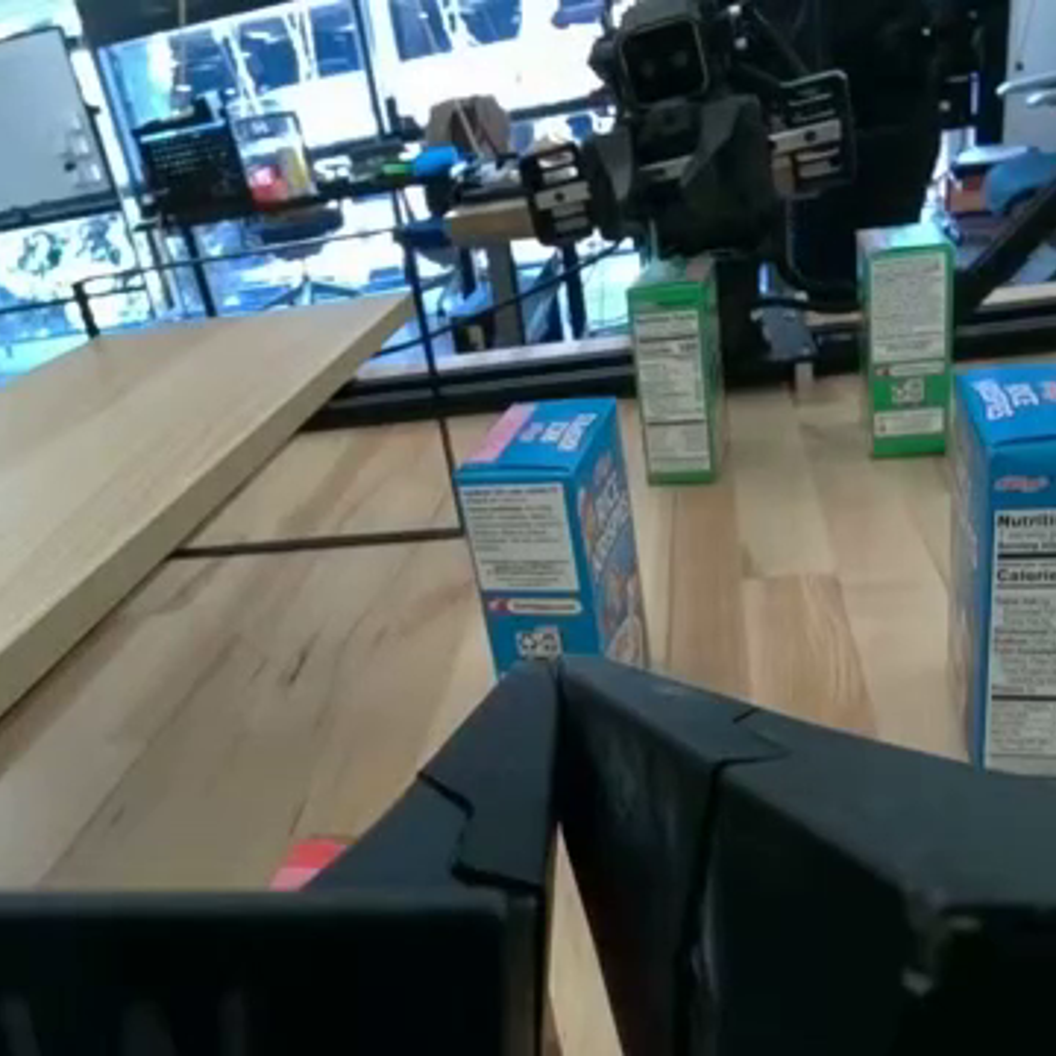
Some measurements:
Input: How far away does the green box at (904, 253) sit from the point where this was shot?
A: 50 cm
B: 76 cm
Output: A
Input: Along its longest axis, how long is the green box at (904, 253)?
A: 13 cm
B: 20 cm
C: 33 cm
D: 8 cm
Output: A
